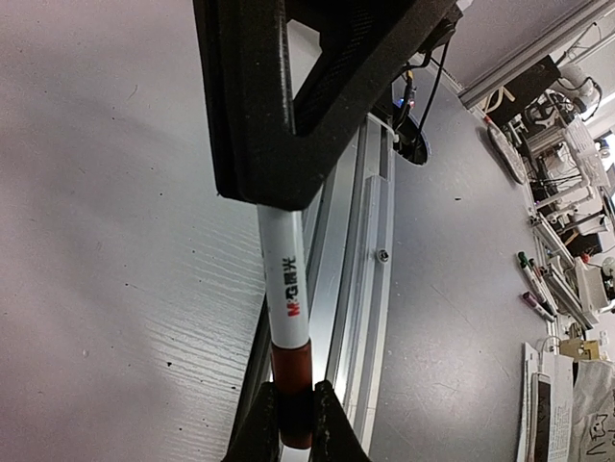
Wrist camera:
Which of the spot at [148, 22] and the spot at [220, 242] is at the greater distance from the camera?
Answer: the spot at [148, 22]
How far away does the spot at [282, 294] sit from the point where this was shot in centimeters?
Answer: 7.2 centimetres
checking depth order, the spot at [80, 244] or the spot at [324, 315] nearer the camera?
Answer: the spot at [80, 244]
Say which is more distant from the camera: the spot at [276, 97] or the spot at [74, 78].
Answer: the spot at [74, 78]
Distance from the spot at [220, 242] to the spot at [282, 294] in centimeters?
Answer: 14.7 centimetres
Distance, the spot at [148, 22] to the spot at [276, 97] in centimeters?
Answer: 28.9 centimetres
